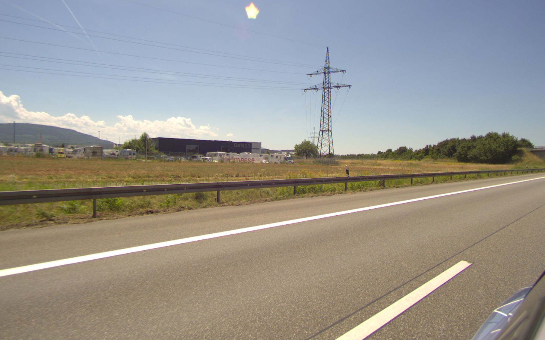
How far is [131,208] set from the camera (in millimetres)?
9095

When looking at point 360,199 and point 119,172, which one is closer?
point 360,199

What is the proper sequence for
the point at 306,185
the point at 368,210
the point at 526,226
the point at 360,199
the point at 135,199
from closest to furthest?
the point at 526,226 → the point at 368,210 → the point at 135,199 → the point at 360,199 → the point at 306,185

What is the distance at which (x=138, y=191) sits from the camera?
28.9 ft

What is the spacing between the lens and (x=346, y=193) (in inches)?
565

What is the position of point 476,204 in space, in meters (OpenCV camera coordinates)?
(7.15, 1.15, 10.74)

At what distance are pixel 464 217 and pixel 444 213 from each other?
2.49 ft

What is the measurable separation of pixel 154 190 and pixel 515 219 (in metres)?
10.0

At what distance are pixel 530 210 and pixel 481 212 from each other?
1.78 meters

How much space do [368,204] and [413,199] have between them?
260cm

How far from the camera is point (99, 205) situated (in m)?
9.88

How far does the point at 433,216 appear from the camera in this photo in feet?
27.7

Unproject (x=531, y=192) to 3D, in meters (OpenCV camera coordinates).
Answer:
(12.63, 1.05, 15.06)

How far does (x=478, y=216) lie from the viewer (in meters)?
8.43

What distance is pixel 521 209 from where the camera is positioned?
9711 mm

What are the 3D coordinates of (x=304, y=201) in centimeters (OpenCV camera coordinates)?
(117, 114, 1119)

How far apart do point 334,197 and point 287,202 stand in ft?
8.65

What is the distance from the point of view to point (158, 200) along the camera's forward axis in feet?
36.8

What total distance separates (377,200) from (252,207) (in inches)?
200

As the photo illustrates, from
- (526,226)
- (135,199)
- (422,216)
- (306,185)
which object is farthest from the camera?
(306,185)

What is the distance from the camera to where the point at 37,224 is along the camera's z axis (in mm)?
6775

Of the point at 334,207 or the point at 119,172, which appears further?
the point at 119,172
